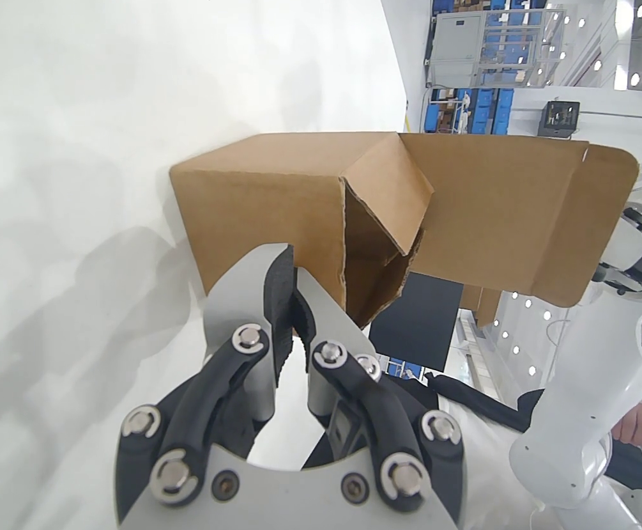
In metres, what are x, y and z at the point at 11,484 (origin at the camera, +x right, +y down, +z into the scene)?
(-0.102, 0.073, 0.081)

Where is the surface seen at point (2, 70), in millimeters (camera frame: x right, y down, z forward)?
(-86, -53, 69)

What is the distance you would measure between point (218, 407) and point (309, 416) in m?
0.35

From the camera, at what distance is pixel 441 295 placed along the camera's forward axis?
1172 millimetres

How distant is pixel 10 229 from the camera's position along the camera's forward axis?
77 millimetres

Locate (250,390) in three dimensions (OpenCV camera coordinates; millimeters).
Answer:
(-20, 35, 83)

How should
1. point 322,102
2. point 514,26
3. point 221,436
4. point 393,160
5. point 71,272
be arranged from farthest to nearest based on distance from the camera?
point 514,26
point 322,102
point 393,160
point 71,272
point 221,436

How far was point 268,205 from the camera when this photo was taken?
124 mm

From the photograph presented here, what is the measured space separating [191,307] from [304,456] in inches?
13.46

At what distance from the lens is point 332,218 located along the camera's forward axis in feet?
0.39

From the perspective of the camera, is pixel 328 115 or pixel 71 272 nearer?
pixel 71 272

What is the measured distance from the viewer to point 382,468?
61 mm

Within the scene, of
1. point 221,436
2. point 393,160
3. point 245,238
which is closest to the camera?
point 221,436

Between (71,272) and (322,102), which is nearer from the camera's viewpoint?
(71,272)

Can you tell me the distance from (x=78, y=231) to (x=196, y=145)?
0.226 feet

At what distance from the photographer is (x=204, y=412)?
68mm

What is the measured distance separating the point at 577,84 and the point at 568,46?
0.79 meters

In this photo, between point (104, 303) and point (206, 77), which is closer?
point (104, 303)

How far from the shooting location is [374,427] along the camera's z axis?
0.227 ft

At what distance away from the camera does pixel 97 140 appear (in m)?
0.10

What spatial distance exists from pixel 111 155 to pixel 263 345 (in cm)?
8.9

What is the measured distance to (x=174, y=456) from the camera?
0.06 meters

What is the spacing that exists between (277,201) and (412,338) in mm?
1198
